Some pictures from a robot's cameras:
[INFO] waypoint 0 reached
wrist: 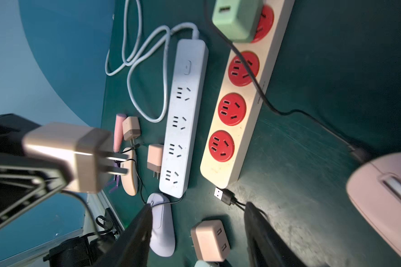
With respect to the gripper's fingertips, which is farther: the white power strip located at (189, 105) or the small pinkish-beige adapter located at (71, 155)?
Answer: The white power strip
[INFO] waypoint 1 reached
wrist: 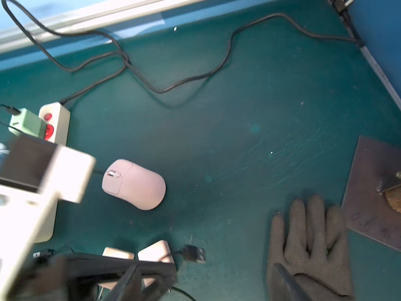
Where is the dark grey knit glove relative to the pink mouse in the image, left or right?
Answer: Right
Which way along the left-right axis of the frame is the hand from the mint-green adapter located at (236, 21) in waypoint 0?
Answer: Left
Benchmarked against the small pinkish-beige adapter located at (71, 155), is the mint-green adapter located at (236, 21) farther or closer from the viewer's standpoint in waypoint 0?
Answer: Farther
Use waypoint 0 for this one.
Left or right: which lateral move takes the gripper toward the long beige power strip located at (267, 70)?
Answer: Right
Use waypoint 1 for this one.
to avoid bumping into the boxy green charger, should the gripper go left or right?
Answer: Right
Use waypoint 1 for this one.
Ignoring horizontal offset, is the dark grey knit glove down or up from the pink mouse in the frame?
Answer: Down
